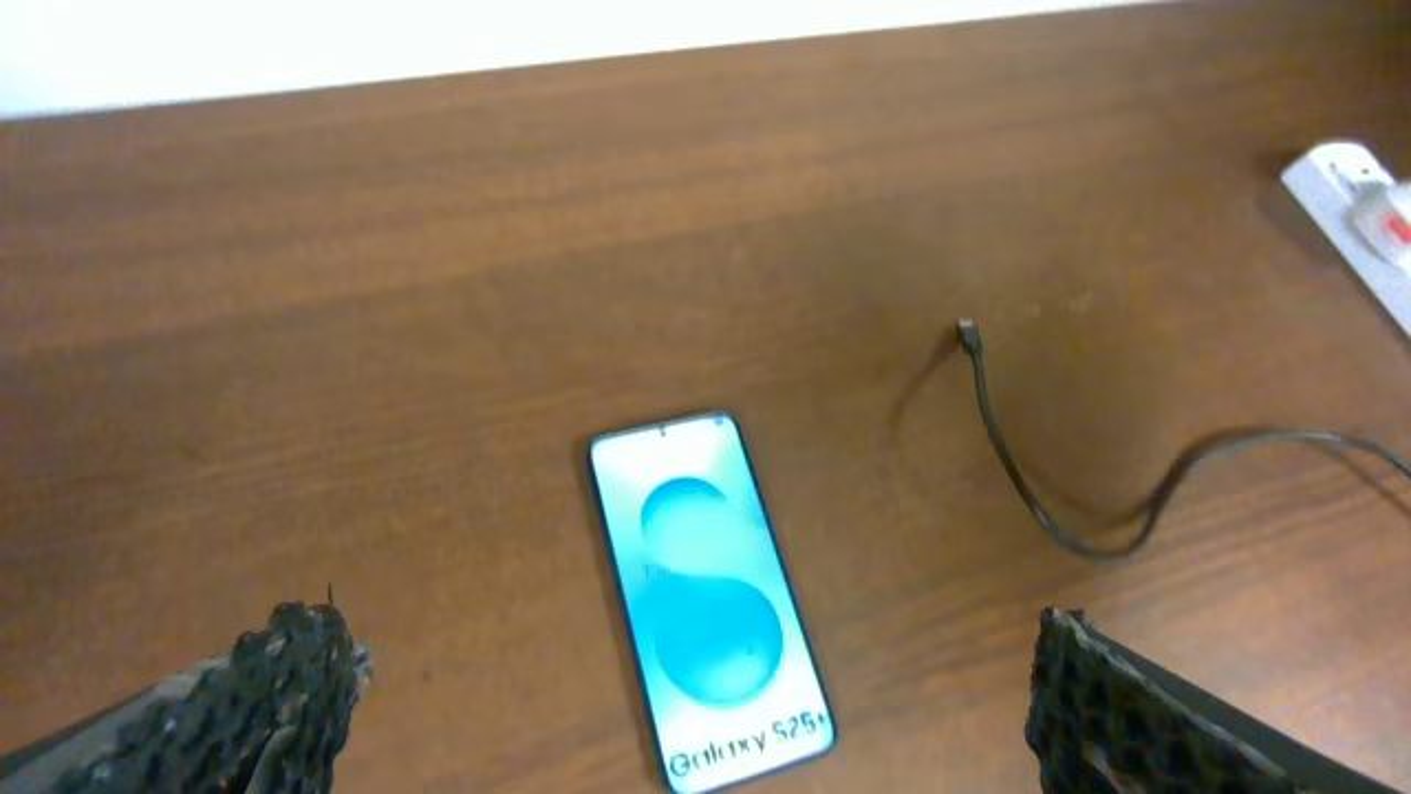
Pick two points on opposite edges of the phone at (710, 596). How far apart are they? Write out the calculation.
Physical size ≈ 7.3 cm
Opposite edges: (629, 620), (786, 575)
Size in the image = √((786 - 629)² + (620 - 575)²) = 163 px
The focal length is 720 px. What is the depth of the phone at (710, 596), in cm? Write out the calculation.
Depth = focal length · physical size / size in the image = 720 · 7.3 / 163 = 32.2 cm
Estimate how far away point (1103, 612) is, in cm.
35.5
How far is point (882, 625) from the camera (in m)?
0.33
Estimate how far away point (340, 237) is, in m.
0.38
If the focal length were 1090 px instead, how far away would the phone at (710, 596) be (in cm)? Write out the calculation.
Depth = focal length · physical size / size in the image = 1090 · 7.3 / 163 = 48.8 cm
